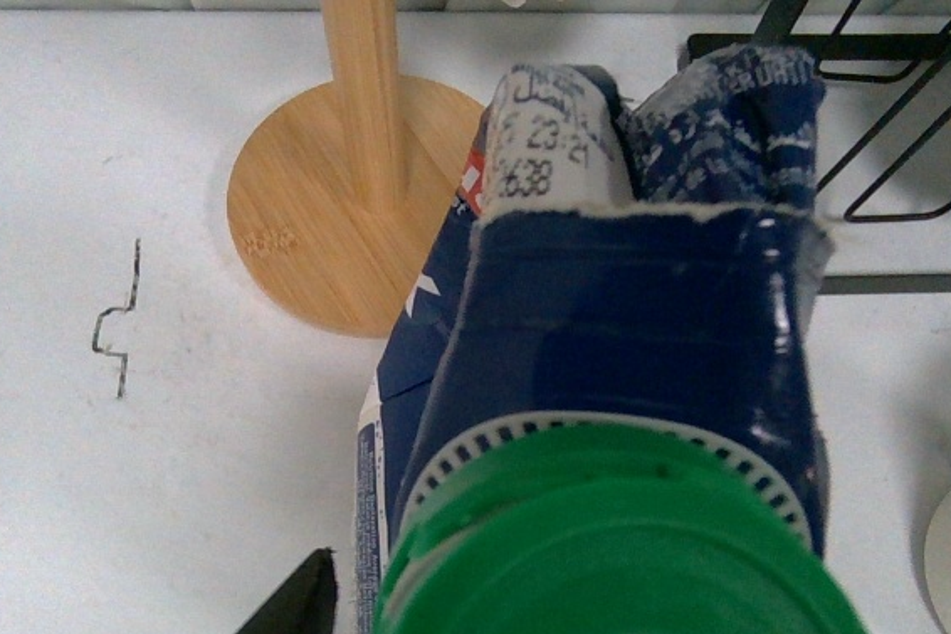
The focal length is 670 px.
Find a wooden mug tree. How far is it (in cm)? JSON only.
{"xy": [321, 152], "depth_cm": 27.1}
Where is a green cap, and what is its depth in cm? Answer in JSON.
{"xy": [609, 631], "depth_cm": 5.5}
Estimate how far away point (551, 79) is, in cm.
7.3
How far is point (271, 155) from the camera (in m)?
0.271
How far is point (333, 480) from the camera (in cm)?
24.1
